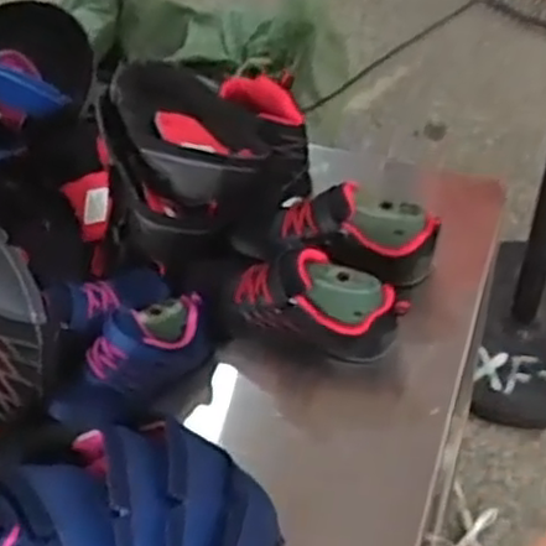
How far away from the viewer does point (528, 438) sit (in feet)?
4.873

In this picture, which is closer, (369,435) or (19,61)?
(369,435)

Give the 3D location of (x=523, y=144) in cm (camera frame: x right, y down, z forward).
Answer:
(58.7, -30.2, 193.1)

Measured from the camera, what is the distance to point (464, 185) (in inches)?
35.09

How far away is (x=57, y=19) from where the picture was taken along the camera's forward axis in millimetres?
861

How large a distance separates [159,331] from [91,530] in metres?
0.218

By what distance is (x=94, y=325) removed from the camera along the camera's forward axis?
2.363 ft

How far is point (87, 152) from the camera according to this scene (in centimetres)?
90.0

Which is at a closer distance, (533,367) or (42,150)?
(42,150)

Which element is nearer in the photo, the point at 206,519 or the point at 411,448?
the point at 206,519

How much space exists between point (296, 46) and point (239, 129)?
553mm

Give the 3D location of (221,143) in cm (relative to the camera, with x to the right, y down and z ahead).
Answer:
(-5.2, -13.1, 83.4)

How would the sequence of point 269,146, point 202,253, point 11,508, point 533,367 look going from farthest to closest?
point 533,367, point 269,146, point 202,253, point 11,508

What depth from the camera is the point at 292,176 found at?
865 millimetres

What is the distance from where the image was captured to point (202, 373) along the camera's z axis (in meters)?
0.766

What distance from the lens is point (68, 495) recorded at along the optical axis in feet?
1.772

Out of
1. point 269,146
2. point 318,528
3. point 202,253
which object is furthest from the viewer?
point 269,146

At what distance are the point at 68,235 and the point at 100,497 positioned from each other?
0.358 metres

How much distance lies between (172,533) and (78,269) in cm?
35.8

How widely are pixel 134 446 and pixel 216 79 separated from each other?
0.997 meters

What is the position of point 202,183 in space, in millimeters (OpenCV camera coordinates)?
(-64, -81, 756)

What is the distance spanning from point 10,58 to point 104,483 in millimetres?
512

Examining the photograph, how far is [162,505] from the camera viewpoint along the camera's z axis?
1.779ft
